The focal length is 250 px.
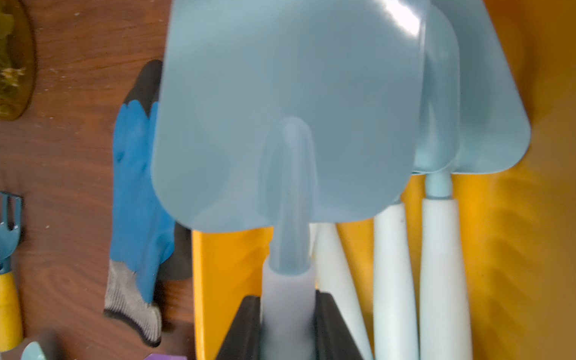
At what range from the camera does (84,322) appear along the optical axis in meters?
0.29

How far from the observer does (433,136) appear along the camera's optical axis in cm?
11.3

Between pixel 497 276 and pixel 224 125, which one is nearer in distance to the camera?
pixel 224 125

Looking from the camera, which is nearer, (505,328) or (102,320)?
(505,328)

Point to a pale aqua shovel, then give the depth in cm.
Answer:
(292, 87), 7.4 cm

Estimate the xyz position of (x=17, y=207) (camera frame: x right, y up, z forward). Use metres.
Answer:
(-0.343, -0.032, 0.310)

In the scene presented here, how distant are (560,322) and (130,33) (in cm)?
32.9

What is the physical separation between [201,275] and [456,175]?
14.8 centimetres

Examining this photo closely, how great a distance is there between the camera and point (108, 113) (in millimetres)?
244

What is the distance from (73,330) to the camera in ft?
0.98

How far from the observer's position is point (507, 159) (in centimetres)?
12.2

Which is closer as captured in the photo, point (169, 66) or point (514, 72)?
point (169, 66)

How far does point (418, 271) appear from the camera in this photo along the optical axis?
152 millimetres

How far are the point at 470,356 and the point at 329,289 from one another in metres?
0.07

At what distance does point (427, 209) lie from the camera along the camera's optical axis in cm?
13.8

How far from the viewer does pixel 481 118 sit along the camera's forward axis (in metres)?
0.12

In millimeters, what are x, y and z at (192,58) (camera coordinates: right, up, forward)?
(-29, 34, 74)

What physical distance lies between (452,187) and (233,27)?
12.9 cm
